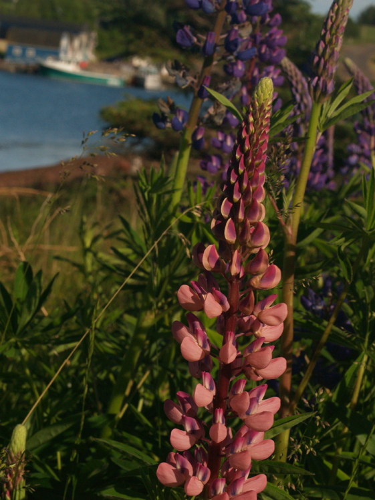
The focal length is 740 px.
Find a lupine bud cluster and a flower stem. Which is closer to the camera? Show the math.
Lupine bud cluster: at (233, 325), depth ≈ 51.4 cm
Flower stem: at (291, 271), depth ≈ 64.0 cm
Compare the depths: 51.4 < 64.0
Closer: lupine bud cluster
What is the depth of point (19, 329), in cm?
76.4
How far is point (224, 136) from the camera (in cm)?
95.0
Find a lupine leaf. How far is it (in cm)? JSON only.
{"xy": [278, 468], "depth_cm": 54.3}
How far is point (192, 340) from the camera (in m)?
0.509
